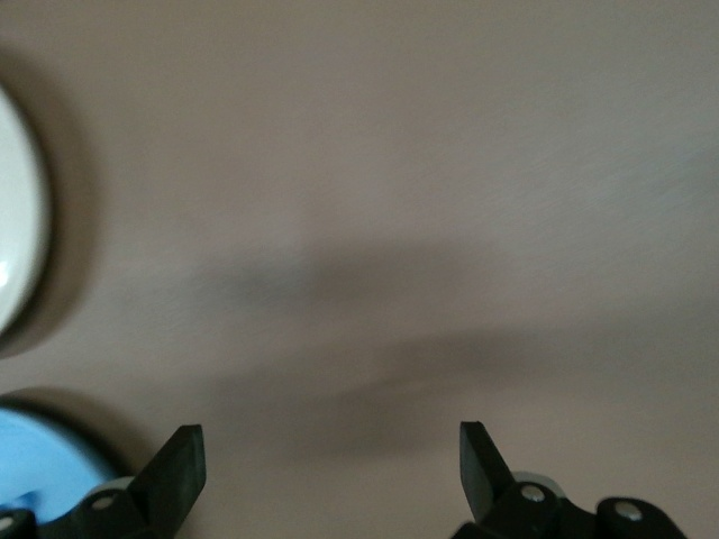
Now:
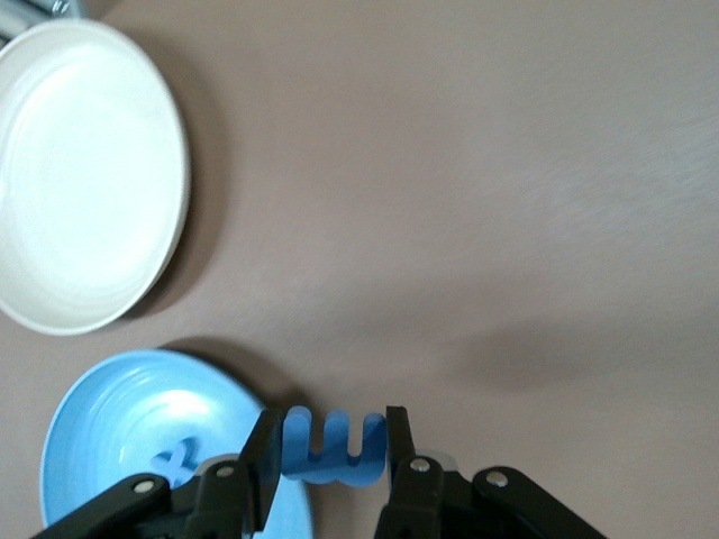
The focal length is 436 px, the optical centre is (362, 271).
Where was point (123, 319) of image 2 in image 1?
out of view
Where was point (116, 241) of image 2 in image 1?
out of view
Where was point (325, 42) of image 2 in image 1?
[246, 79]
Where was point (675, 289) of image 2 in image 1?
[558, 388]
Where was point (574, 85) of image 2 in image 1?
[492, 177]
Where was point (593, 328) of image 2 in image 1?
[481, 416]
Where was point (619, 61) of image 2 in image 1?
[536, 161]
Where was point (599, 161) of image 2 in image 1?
[506, 256]
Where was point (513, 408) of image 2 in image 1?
[398, 482]
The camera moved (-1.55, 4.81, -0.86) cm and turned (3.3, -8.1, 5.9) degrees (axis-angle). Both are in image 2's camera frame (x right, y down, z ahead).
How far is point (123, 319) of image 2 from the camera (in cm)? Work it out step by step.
Match in image 1: out of view, so can't triangulate
Depth ≈ 29.3 cm
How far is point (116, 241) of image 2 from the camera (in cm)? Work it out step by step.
Match in image 1: out of view, so can't triangulate
Depth ≈ 29.0 cm
